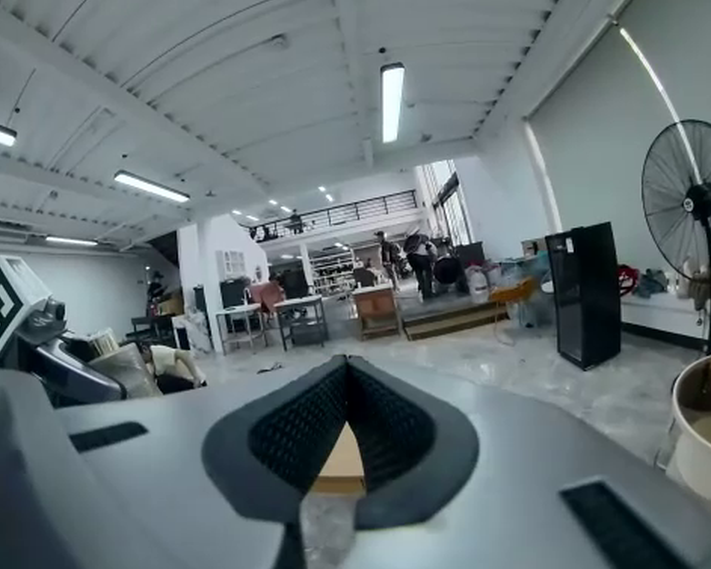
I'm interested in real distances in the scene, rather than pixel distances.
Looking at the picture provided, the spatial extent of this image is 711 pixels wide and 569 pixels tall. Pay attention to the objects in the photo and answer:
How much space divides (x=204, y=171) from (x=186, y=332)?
9.641 feet

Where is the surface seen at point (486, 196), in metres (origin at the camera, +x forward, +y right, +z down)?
(3.720, 2.498, -1.570)

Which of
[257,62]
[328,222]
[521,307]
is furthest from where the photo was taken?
[328,222]

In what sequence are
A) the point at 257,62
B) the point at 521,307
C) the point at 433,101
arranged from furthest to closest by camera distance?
the point at 521,307
the point at 433,101
the point at 257,62

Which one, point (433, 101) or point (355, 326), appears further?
point (355, 326)

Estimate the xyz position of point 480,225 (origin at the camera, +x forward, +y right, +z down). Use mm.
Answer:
(4321, 2650, -1166)

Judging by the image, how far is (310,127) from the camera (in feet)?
7.79

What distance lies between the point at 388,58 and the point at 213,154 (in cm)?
239.2

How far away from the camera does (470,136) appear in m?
3.23

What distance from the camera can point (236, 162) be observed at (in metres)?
2.77

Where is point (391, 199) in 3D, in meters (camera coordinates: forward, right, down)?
(5.351, 0.922, -2.094)

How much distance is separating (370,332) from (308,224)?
3299 millimetres

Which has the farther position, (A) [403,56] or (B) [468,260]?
(B) [468,260]

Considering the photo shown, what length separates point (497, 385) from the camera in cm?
166.1

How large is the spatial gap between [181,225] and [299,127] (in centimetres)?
362.1

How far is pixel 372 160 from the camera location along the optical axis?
3.26 metres

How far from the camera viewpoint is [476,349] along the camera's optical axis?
7.910 feet

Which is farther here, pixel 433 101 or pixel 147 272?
pixel 147 272

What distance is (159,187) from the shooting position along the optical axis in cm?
222.7

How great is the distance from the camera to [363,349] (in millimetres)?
3279

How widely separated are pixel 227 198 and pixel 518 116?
16.753ft

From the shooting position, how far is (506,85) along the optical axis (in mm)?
1848

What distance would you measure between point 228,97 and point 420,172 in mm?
4968
